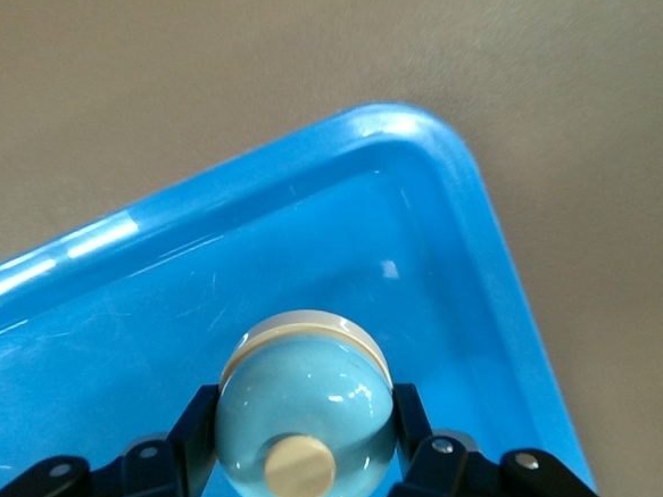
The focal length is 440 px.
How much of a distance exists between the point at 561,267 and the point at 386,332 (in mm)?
84

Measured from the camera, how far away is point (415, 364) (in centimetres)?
19.9

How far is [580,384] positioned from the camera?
0.672 ft

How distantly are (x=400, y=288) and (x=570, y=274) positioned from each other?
78mm

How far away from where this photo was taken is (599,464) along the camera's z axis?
21.2 cm

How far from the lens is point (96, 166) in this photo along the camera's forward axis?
184 mm

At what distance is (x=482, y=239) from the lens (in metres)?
0.161

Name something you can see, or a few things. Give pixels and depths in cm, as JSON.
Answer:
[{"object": "bell", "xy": [311, 373], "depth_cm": 12.6}, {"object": "blue tray", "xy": [118, 309], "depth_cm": 19.2}]

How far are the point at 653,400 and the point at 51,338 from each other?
0.914 feet

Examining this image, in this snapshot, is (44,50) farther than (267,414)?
Yes

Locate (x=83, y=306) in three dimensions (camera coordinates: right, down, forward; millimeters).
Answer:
(-107, 25, 191)

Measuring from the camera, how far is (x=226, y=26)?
0.582ft

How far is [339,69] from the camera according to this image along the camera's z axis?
18.1 centimetres

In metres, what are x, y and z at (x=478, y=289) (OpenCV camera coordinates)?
(0.056, 0.016, 0.169)

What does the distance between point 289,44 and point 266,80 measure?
1.7 cm

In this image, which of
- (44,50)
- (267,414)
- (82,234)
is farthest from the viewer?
(44,50)

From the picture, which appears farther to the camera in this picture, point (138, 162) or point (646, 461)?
point (646, 461)

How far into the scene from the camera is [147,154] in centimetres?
18.4
